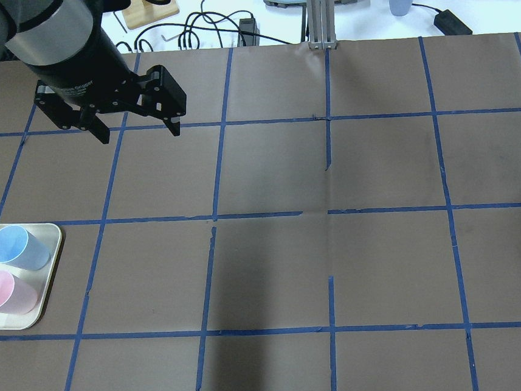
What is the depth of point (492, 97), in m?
0.98
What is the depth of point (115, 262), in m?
0.86
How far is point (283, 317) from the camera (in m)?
0.80
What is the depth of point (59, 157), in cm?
98.6
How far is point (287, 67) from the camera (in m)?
1.05
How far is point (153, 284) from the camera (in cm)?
83.7
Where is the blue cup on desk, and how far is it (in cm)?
(399, 8), 118.5 cm
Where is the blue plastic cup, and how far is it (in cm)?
(12, 245), 84.9 cm
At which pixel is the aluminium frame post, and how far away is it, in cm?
(321, 13), 97.1 cm
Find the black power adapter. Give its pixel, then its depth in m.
(448, 24), 1.155 m
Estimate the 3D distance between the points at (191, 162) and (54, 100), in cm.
49.3
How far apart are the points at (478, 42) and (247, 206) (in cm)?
69.7
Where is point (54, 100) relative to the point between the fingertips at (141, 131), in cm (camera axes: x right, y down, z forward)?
-5.9, -1.6, -8.3
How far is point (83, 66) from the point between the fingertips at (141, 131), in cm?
16.4
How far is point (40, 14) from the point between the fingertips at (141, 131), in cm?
21.8
